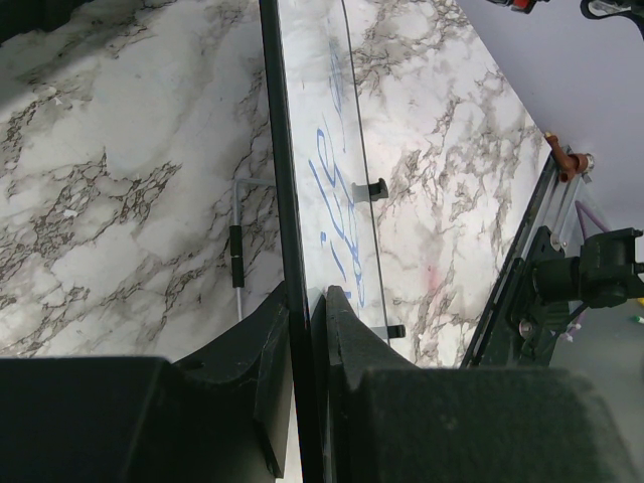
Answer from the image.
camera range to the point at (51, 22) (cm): 29.6
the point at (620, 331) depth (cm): 71.7
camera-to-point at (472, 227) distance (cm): 54.0
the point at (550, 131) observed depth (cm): 72.8
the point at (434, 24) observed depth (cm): 58.7
